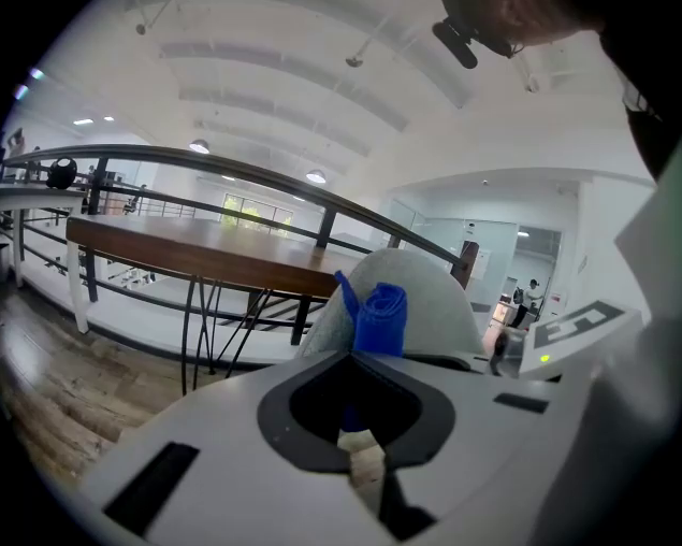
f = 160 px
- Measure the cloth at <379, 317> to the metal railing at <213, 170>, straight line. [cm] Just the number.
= 91
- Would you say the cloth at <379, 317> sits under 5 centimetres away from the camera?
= No
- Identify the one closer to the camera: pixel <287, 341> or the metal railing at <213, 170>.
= metal railing at <213, 170>
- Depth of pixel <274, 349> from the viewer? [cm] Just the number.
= 86
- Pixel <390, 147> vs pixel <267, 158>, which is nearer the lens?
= pixel <390, 147>
